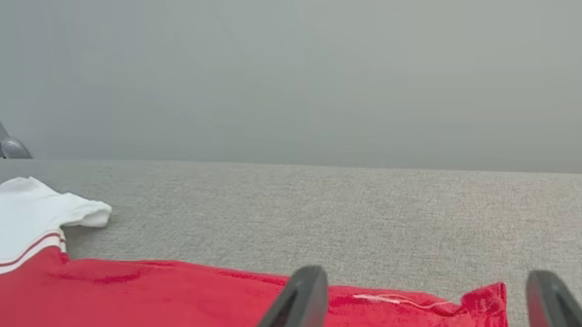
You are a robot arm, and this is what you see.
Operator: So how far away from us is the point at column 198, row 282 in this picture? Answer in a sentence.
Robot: Measured from the camera, the point at column 198, row 282 is 31.7 cm away.
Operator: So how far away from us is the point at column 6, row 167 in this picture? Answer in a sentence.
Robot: Measured from the camera, the point at column 6, row 167 is 55.0 cm away.
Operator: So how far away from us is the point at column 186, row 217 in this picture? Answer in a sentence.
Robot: Measured from the camera, the point at column 186, row 217 is 39.7 cm away.
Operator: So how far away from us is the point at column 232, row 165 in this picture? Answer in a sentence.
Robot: Measured from the camera, the point at column 232, row 165 is 48.0 cm away.
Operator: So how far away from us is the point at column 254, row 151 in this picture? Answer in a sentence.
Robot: Measured from the camera, the point at column 254, row 151 is 72.8 cm away.
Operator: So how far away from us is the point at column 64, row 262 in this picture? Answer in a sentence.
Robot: Measured from the camera, the point at column 64, row 262 is 35.9 cm away.
